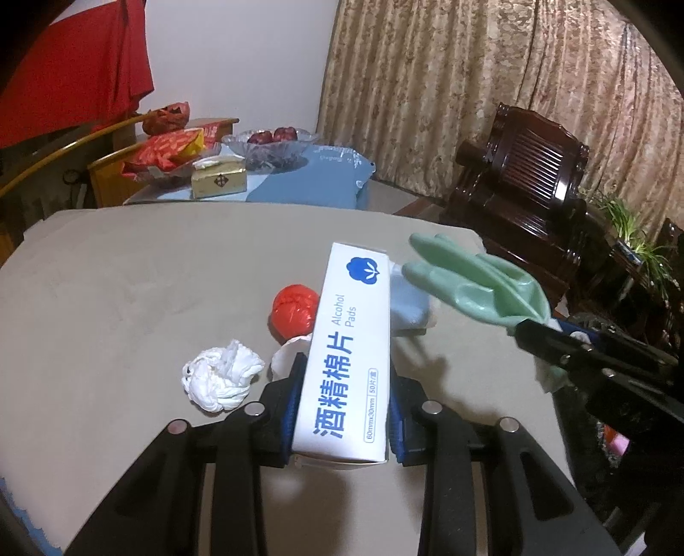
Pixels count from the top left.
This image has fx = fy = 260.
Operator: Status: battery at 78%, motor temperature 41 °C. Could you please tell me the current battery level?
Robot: The battery level is 78%.
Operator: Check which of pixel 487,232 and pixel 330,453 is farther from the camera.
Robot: Pixel 487,232.
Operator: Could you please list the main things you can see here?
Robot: Box, crumpled balls, glove, table, chair, curtains, plant, fruit bowl
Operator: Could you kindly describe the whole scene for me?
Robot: A black gripper is holding up a box in a room, above a large table covered in a plain material. Some crumpled items lie on the table, and a second black gripper is on the right with a pale green glove. Behind them are a side table with a bowl and packets, a dark wooden chair, a plant and long curtains.
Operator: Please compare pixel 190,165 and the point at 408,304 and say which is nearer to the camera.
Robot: The point at 408,304.
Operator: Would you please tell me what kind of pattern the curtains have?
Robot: The curtains have a mottled, floral-looking pattern in beige and brown tones.
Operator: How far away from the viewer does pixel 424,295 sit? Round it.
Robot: ~26 centimetres.
